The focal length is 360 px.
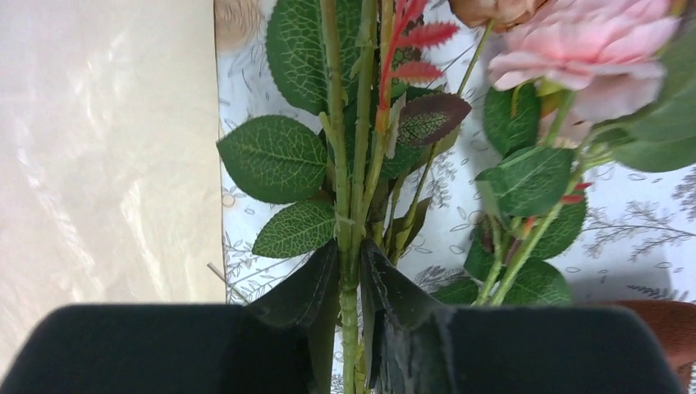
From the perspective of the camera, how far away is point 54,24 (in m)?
0.188

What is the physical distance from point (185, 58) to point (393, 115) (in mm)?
132

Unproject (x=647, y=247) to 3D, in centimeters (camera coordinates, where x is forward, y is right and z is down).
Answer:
(20.5, 17.3, 2.7)

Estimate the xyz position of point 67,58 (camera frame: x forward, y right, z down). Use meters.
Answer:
(0.194, -0.157, -0.079)

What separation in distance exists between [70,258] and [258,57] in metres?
0.181

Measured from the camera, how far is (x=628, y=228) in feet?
0.665

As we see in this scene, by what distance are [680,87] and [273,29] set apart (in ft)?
0.501

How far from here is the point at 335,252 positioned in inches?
4.92

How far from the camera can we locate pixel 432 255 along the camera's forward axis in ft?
0.704

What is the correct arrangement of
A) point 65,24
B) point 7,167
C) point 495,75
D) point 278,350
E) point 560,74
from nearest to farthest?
point 278,350 → point 560,74 → point 495,75 → point 65,24 → point 7,167

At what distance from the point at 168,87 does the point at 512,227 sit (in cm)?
19.8

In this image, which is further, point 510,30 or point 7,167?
point 7,167

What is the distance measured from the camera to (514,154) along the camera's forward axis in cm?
16.2

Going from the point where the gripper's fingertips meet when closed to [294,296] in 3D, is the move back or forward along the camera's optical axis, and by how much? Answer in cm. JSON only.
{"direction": "back", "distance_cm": 6.6}

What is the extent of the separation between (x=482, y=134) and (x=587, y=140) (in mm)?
52

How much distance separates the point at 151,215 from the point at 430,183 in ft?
0.560

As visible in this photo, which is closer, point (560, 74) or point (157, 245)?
point (560, 74)

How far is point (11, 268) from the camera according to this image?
0.763ft

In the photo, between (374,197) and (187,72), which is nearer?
(374,197)

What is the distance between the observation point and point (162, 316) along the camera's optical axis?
3.3 centimetres

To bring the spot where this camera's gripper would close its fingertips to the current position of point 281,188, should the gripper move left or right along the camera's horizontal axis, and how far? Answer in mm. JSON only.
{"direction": "left", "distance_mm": 27}

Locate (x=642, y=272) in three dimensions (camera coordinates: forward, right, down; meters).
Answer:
(0.210, 0.174, 0.043)

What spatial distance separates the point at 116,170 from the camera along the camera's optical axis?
0.211 meters

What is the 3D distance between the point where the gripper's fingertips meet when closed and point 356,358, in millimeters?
49

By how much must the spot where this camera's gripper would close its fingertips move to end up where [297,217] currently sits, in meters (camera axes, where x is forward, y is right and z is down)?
(0.006, -0.023, -0.011)

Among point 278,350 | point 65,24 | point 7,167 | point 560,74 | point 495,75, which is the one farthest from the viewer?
point 7,167

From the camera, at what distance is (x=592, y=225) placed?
204 millimetres
